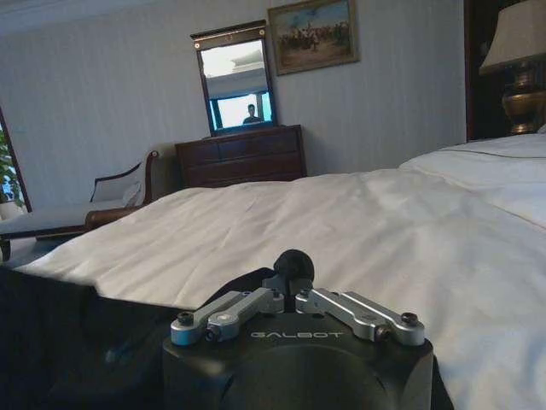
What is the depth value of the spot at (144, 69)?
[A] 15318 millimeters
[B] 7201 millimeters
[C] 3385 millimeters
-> [C] 3385 millimeters
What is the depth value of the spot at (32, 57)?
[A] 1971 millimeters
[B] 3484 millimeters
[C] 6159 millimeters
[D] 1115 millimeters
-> [B] 3484 millimeters
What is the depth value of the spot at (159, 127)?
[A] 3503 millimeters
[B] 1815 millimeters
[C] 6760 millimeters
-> [A] 3503 millimeters
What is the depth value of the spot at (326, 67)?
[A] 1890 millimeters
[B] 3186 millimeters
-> [B] 3186 millimeters
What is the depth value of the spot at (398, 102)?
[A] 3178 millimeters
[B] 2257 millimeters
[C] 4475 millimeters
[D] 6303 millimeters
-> [A] 3178 millimeters
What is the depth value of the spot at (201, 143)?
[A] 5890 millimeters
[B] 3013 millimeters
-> [B] 3013 millimeters
